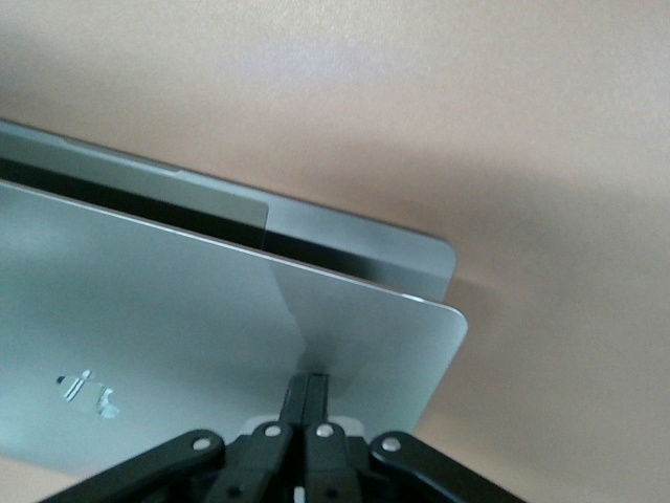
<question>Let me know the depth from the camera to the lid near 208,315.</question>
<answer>15.3 cm or so.</answer>
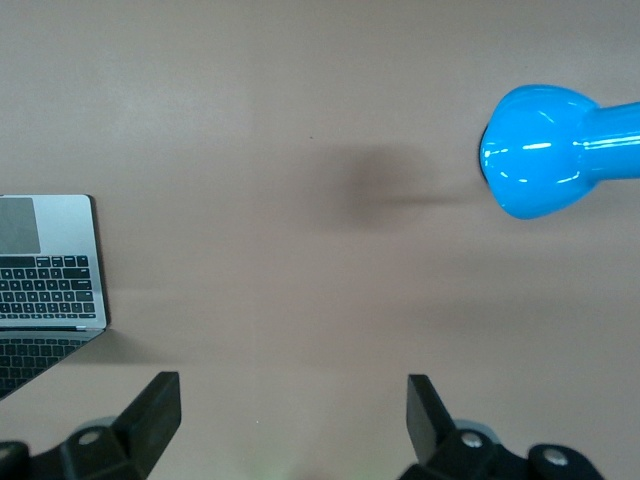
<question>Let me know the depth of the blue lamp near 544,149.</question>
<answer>30.5 cm or so.</answer>
